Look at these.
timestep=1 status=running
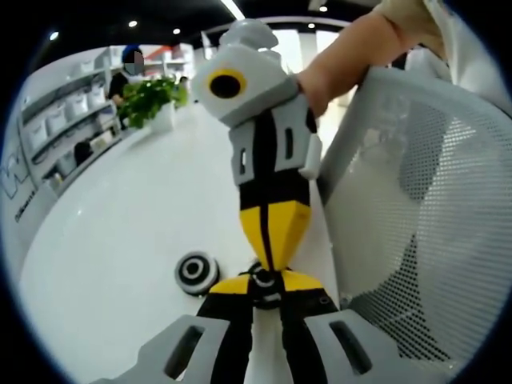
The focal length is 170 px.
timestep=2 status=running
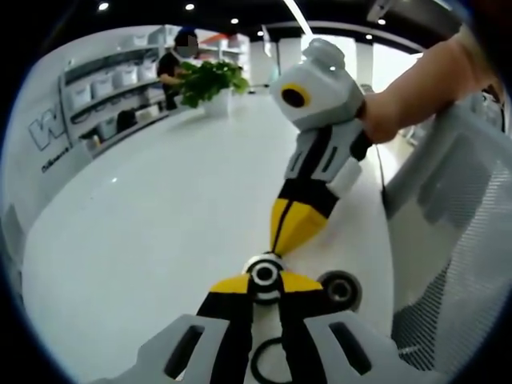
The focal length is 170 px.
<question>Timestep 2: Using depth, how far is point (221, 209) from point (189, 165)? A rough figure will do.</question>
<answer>0.17 m</answer>
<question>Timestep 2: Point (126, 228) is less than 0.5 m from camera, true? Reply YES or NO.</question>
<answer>YES</answer>
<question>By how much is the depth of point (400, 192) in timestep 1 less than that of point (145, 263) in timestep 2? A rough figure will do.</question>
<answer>0.03 m</answer>
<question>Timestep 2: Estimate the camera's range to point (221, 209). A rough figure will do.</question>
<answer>0.22 m</answer>
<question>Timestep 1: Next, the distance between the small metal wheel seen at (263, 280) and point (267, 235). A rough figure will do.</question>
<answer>0.04 m</answer>
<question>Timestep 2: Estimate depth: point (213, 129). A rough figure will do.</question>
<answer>0.52 m</answer>
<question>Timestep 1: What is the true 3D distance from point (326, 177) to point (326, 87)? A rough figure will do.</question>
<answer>0.13 m</answer>
